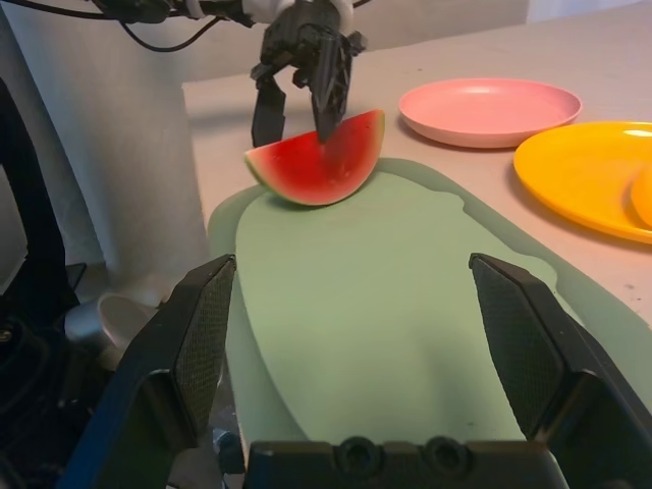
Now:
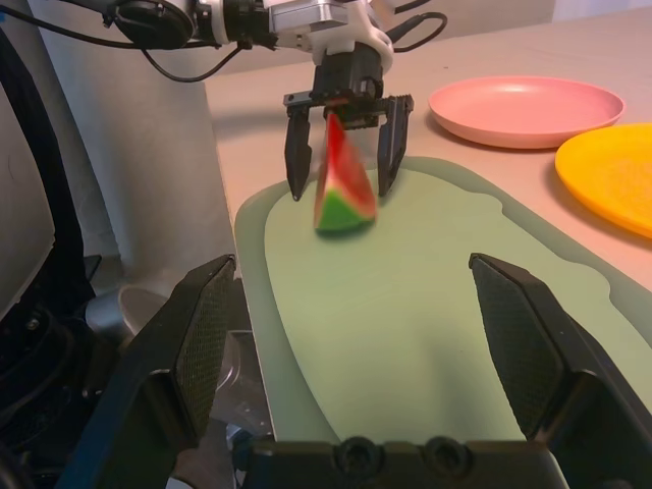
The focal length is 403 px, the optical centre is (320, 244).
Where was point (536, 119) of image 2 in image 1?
[500, 119]
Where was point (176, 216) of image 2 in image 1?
[160, 222]
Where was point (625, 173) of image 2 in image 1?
[578, 170]
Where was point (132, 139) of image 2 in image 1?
[113, 146]
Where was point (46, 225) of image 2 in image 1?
[20, 235]
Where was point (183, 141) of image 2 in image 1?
[165, 147]
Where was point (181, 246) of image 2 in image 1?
[166, 251]
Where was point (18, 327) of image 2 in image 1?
out of view
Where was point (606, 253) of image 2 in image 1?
[557, 246]
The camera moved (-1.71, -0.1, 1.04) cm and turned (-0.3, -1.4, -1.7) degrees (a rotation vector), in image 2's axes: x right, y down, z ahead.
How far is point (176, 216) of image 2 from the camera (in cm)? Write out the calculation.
Match in image 1: (160, 222)
Lens distortion: small
Without the rotation = (160, 222) rotated by (0.3, 1.4, 1.7) degrees = (172, 216)
Parallax in x = 172 - 176 = -4 px, too small to triangulate
Depth ≈ 116.2 cm
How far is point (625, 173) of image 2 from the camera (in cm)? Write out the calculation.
Match in image 1: (578, 170)
Lens distortion: small
Without the rotation = (578, 170) rotated by (0.3, 1.4, 1.7) degrees = (595, 175)
Parallax in x = 595 - 625 = -30 px
Pixels from centre = 595 - 320 = 275 px
Depth = (focal length * move right - pixels from centre * move ahead) / parallax = (403 * (-1.71) - 275 * 1.04) / (-30) = (-689.13 - 286) / (-30) = -975.13 / (-30) = 32.5 cm
